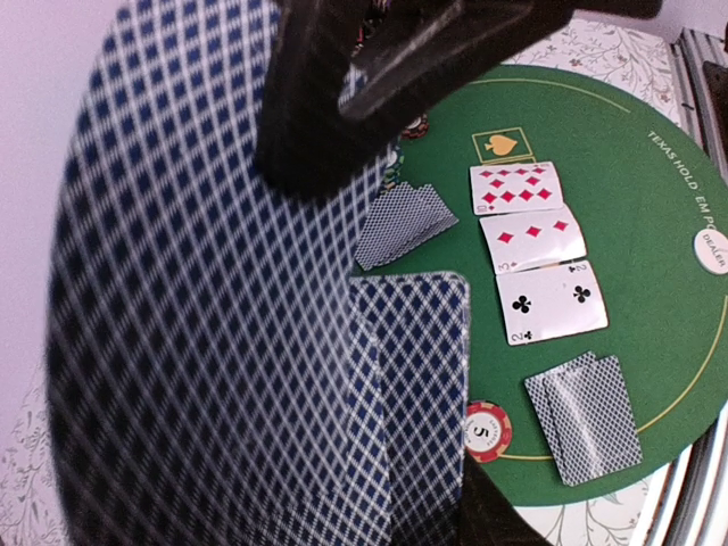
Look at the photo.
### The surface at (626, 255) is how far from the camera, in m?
Its depth is about 0.281 m.

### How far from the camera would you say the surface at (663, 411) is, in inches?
I'd say 8.5 in.

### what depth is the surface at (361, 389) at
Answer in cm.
Approximately 7.2 cm.

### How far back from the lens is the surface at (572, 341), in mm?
Depth: 266 mm.

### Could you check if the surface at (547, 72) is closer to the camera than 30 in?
yes

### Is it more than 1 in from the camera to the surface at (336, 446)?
yes

